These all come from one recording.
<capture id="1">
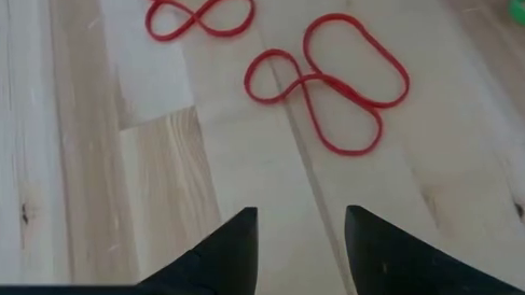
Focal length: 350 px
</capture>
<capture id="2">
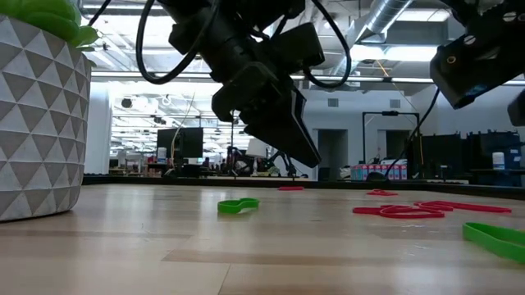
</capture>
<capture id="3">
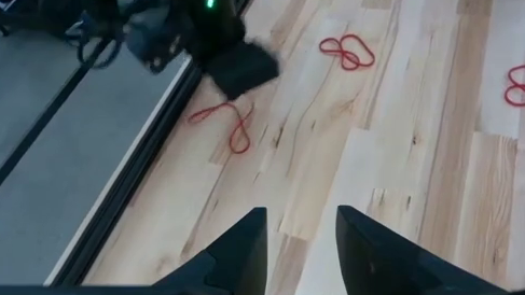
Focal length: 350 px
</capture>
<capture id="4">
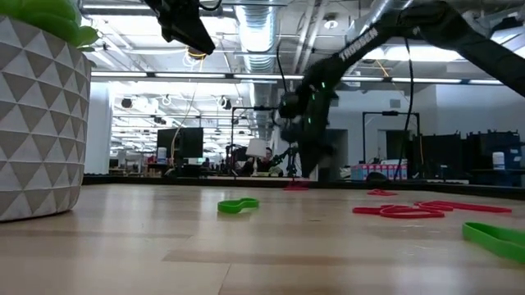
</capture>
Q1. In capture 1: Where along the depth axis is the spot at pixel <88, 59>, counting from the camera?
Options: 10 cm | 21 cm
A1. 21 cm

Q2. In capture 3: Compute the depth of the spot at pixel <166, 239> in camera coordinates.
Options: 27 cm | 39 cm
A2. 39 cm

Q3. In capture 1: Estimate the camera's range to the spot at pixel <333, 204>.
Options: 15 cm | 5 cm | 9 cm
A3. 15 cm

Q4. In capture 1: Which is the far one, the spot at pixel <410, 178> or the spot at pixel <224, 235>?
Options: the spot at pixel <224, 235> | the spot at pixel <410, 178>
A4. the spot at pixel <410, 178>

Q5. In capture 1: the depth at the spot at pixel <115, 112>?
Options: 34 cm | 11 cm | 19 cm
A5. 19 cm

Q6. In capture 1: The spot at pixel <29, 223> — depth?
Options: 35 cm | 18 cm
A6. 18 cm

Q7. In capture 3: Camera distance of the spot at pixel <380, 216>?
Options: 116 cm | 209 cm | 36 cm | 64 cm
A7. 36 cm

